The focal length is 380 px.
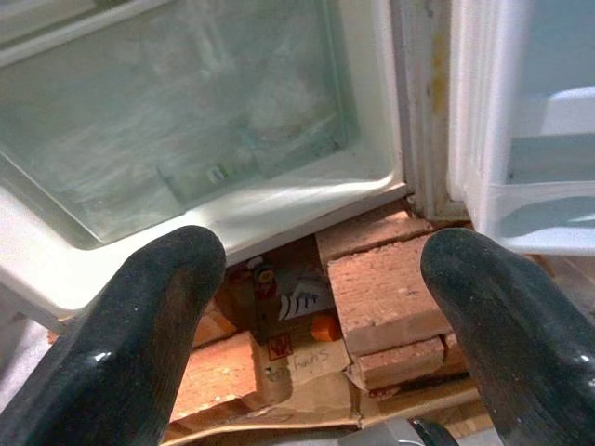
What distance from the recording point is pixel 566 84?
20.6 centimetres

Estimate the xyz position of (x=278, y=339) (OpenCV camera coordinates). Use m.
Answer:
(-0.035, 0.181, 0.595)

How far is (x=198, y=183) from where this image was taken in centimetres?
46.3

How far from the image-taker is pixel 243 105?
0.414m

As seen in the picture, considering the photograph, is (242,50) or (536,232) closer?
(536,232)

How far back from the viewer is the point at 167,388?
2.84 inches

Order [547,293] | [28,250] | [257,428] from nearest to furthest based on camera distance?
[547,293], [28,250], [257,428]

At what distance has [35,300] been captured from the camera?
1.311 feet

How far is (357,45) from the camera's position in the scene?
14.36 inches

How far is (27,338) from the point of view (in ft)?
2.464

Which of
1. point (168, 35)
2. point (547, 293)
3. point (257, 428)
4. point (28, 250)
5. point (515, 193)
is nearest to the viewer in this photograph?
point (547, 293)

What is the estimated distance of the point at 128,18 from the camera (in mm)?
327

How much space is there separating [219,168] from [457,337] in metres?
0.402

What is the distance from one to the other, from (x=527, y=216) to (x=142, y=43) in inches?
13.80

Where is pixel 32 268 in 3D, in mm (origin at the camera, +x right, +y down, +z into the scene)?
(-284, 48, 400)

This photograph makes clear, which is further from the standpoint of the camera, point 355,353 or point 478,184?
point 355,353

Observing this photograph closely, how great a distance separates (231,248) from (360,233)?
0.491 feet

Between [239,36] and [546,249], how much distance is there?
32.1cm

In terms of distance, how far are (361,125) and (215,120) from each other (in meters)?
0.169

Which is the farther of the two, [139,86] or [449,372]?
[449,372]

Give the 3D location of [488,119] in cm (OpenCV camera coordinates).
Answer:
(10.8, -6.0, 21.9)

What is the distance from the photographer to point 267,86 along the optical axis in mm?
407

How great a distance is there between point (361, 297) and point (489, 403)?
0.319 meters
